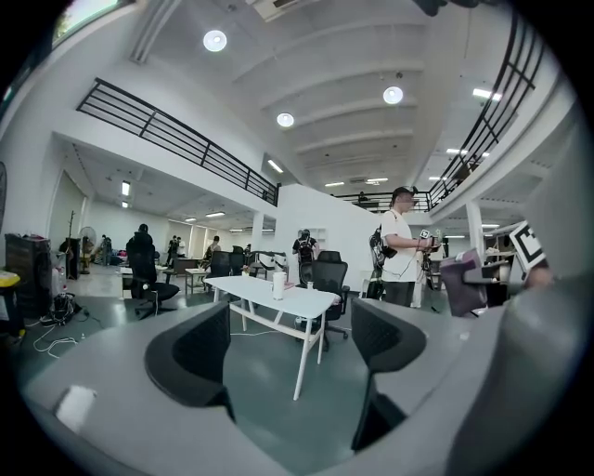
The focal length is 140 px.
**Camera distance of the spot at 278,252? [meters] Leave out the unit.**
4.88

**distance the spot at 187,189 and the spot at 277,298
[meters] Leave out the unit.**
4.15

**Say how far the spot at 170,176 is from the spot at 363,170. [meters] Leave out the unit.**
8.88

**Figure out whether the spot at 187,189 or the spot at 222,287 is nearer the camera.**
spot at 222,287

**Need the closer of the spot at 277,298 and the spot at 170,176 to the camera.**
spot at 277,298

